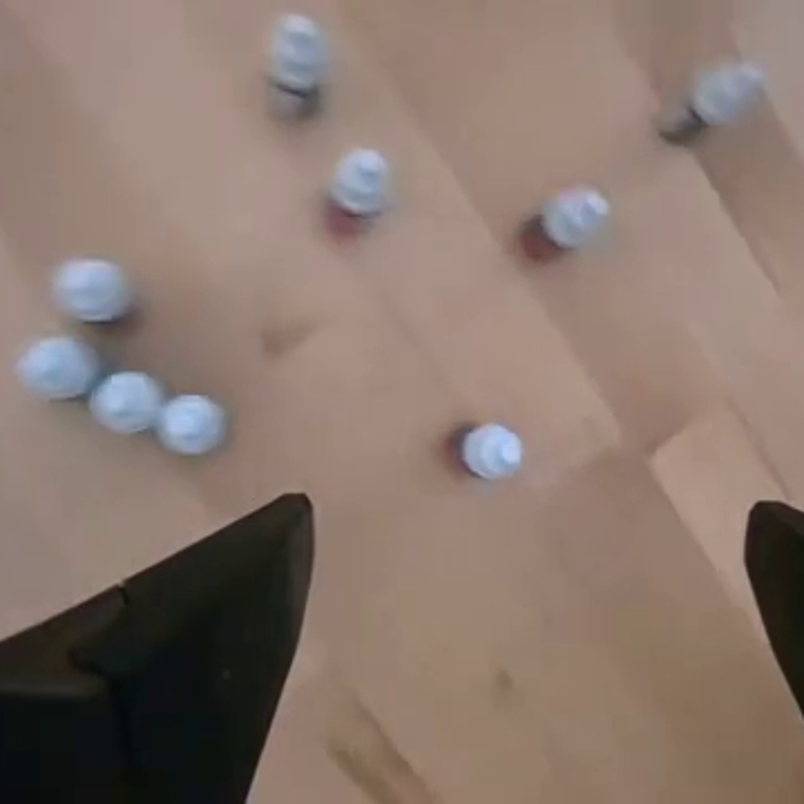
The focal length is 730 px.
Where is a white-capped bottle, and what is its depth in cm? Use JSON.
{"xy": [59, 367], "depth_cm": 19.5}
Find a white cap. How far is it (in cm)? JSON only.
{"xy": [128, 391], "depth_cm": 19.9}
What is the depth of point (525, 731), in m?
0.266
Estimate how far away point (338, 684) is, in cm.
24.9
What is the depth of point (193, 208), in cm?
24.3
